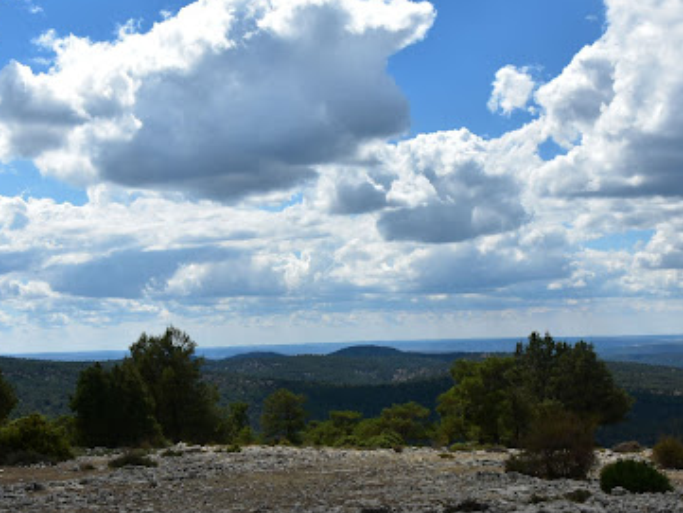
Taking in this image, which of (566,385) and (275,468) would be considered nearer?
(275,468)

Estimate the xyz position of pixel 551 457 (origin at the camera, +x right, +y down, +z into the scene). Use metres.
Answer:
(7.31, 7.01, 26.04)

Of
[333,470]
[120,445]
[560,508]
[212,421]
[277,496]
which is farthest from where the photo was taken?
[212,421]

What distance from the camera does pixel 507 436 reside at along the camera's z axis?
55.8 m

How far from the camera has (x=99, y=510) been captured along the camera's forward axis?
19485mm

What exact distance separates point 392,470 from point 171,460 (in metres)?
10.5

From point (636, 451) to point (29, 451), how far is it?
31.7m

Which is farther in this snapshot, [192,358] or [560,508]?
[192,358]

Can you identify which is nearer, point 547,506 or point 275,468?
point 547,506

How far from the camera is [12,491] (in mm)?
22677

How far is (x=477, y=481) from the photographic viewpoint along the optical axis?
965 inches

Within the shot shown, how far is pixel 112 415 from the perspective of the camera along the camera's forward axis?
1945 inches

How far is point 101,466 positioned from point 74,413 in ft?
70.8

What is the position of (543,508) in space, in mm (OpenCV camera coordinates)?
(4494, 5601, 16547)

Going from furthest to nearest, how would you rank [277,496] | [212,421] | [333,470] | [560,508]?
[212,421] → [333,470] → [277,496] → [560,508]

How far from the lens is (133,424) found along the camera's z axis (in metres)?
50.0

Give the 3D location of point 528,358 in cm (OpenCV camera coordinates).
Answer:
(1373, 756, 5515)

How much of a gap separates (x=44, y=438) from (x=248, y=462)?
10365mm

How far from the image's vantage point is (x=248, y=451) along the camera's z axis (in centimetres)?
3886

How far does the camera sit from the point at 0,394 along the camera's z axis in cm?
4659

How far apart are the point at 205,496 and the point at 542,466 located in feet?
38.9

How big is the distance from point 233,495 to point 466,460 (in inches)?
609

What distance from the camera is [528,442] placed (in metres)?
26.6
